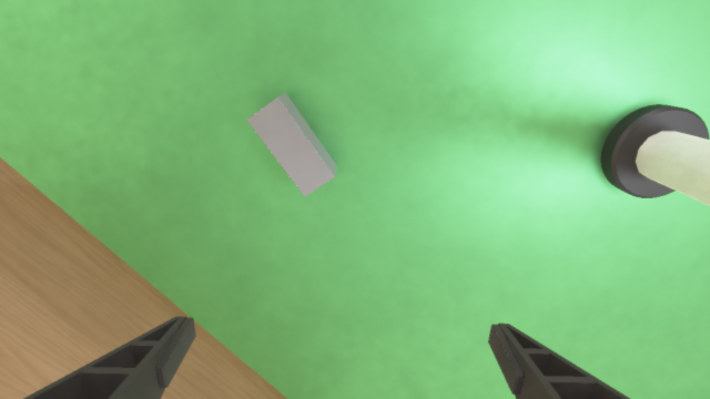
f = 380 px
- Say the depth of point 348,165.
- approximately 0.392 meters
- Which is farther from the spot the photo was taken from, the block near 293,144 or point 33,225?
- point 33,225
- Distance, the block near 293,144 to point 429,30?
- approximately 0.161 meters
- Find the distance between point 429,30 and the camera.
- approximately 0.347 meters
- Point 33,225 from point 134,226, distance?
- approximately 0.399 meters
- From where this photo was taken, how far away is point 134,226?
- approximately 0.420 meters
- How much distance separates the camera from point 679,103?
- approximately 0.367 meters
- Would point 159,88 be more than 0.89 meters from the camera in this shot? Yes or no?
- no
